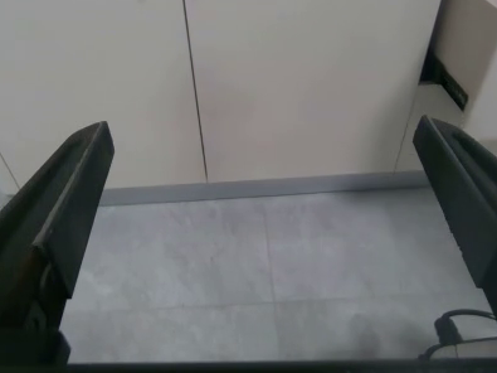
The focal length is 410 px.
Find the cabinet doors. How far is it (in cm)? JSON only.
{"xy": [199, 45], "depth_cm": 67.9}
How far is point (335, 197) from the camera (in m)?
0.994
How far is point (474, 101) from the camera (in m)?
0.619
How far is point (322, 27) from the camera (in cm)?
67.1
